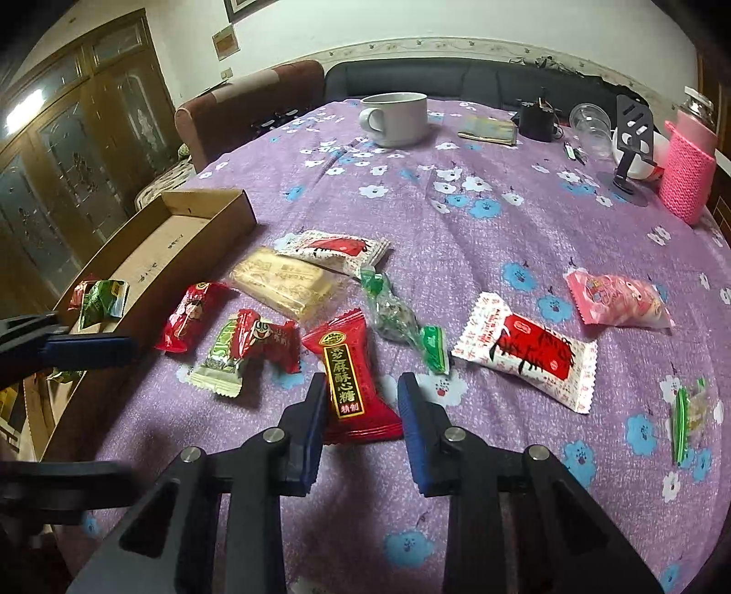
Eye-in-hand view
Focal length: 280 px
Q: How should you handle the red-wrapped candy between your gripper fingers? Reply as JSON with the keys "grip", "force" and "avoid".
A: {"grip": "close both fingers on the sides of its middle", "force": "gentle", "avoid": "crushing the candy or tearing the wrapper"}
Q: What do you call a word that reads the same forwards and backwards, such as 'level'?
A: A palindrome
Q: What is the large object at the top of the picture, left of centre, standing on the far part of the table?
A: A white mug
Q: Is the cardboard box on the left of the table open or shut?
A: Open
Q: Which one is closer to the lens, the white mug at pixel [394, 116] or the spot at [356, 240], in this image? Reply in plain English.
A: Comparing the white mug at pixel [394, 116] with the spot at [356, 240], the nearer to the camera is the spot at [356, 240].
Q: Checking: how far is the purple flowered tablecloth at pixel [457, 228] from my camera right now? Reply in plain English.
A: The range from the camera to the purple flowered tablecloth at pixel [457, 228] is 19.3 centimeters.
